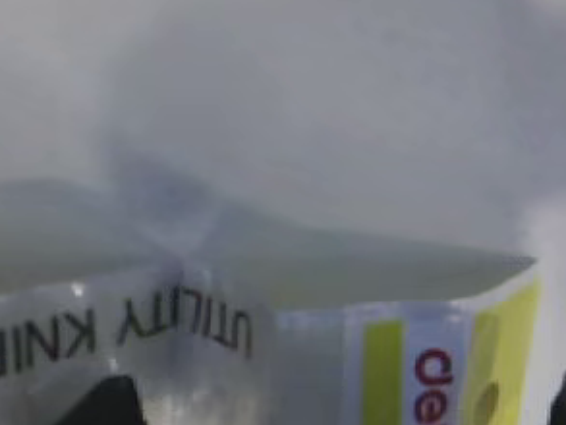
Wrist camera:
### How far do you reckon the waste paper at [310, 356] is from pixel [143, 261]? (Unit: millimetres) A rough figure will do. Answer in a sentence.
The distance of the waste paper at [310, 356] from pixel [143, 261] is about 28 millimetres.

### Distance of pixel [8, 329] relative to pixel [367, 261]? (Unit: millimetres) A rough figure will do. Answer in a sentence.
Measured in 3D, the distance from pixel [367, 261] to pixel [8, 329] is 47 millimetres.

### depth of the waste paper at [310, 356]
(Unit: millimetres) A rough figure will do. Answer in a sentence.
The estimated depth of the waste paper at [310, 356] from the camera is 112 millimetres.

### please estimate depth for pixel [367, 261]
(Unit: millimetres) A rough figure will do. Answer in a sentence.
As far as I can tell, pixel [367, 261] is 129 millimetres from the camera.

